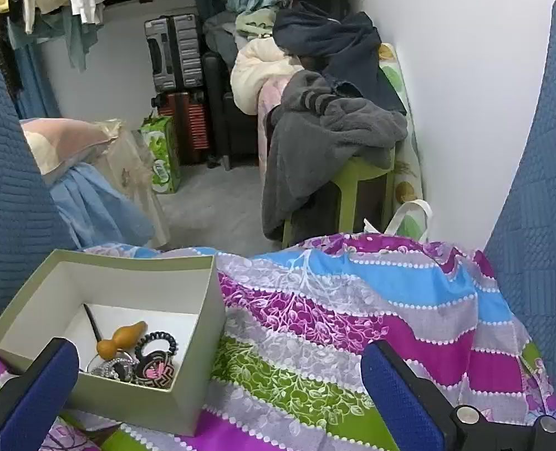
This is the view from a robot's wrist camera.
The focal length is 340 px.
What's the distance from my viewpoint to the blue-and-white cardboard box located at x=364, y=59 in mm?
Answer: no blue-and-white cardboard box visible
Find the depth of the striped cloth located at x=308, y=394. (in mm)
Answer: 346
